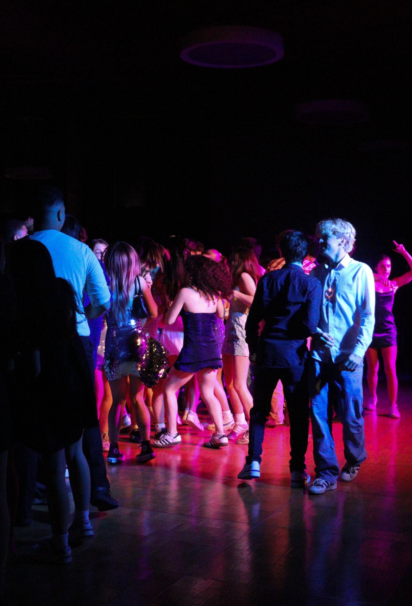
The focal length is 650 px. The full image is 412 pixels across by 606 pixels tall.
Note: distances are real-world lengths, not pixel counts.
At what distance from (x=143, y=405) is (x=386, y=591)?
2553mm

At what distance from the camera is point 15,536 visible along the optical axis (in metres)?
3.45

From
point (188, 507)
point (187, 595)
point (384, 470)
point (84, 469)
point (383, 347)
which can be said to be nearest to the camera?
point (187, 595)

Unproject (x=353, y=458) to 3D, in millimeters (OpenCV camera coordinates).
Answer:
(980, 1039, 4340)

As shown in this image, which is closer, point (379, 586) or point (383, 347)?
point (379, 586)

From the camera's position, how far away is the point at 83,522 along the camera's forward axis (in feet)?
11.0

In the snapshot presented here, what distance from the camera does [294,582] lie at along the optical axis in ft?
9.34

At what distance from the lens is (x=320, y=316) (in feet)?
14.0

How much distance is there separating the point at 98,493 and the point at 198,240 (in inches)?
348

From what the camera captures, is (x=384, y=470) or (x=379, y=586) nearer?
(x=379, y=586)

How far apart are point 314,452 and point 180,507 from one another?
3.15 ft

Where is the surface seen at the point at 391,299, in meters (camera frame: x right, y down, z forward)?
(1.95, -0.04, 6.86)

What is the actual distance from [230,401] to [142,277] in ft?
6.13

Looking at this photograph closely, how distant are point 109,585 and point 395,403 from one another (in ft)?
15.1

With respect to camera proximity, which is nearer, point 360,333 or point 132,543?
point 132,543

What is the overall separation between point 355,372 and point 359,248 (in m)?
7.40

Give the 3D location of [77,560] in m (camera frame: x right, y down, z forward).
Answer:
(-0.61, 1.23, 3.10)

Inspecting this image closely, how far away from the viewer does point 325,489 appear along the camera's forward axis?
419 centimetres

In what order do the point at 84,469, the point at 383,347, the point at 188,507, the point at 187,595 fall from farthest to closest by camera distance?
1. the point at 383,347
2. the point at 188,507
3. the point at 84,469
4. the point at 187,595

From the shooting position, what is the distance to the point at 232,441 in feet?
18.7

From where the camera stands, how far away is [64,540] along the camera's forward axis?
10.0 ft

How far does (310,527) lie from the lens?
11.7 feet

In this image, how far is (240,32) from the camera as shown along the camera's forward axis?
6.66 metres
